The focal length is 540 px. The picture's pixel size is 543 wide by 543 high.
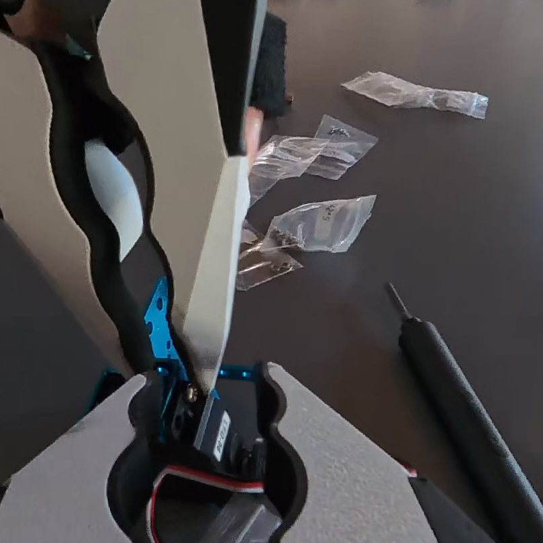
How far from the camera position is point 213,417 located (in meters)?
0.154

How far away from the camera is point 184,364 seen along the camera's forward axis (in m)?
0.148

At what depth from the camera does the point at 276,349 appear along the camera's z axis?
0.810 feet

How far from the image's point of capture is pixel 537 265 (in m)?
0.302

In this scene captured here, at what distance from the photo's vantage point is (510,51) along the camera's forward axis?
0.545m

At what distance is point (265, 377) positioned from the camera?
123mm

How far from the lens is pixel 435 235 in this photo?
0.323 m
